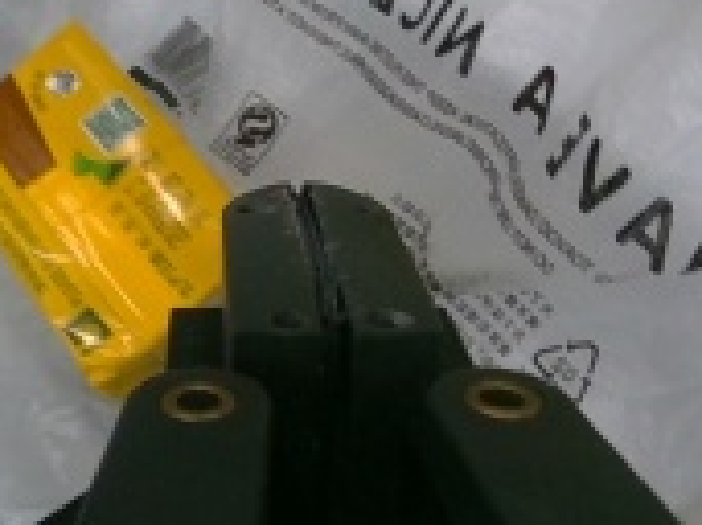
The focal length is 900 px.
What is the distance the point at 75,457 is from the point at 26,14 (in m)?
0.157

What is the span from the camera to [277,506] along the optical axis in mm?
81

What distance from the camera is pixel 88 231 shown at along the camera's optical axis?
0.155 m

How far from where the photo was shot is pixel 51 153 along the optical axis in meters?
0.160

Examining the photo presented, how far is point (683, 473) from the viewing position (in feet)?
0.765

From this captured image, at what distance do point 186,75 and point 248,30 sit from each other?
0.081 feet

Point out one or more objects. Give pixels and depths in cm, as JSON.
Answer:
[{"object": "carton", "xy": [84, 207], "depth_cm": 15.7}]

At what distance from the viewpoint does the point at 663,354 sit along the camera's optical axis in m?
0.239

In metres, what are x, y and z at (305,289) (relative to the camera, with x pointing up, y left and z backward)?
(-0.003, 0.005, -0.088)

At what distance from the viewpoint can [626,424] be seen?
238 millimetres

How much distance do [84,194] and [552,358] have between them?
13.7 cm

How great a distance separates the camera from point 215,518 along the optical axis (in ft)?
0.198

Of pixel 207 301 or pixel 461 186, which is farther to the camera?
pixel 461 186

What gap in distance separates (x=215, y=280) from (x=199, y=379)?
2.75 inches

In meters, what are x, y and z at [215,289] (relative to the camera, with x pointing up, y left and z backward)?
(-0.004, 0.022, -0.144)

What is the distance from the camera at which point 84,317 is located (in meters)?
0.152

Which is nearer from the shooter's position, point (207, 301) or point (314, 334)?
point (314, 334)

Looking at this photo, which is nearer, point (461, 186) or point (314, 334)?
point (314, 334)
